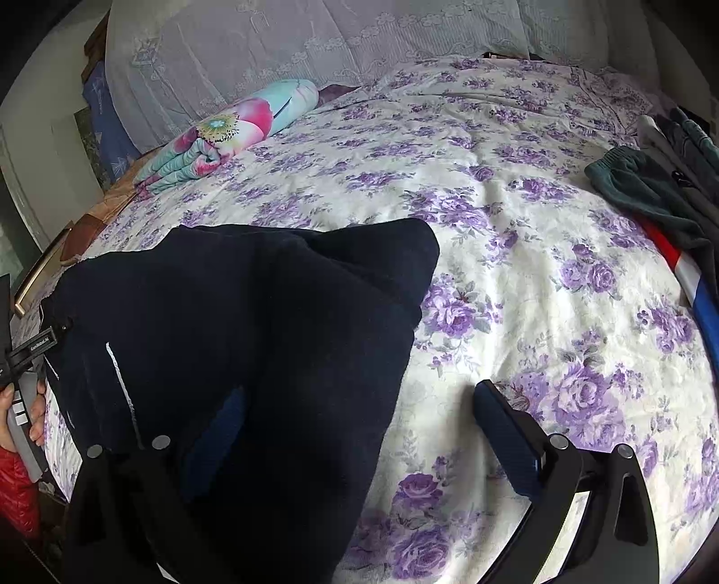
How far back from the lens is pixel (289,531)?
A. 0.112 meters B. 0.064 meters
B
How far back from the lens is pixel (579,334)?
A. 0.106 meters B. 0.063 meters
A
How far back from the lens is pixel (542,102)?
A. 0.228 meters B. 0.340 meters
B
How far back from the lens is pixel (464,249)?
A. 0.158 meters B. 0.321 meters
A
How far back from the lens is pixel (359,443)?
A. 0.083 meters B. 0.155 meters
A
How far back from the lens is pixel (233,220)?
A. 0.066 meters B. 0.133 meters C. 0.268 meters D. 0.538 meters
C
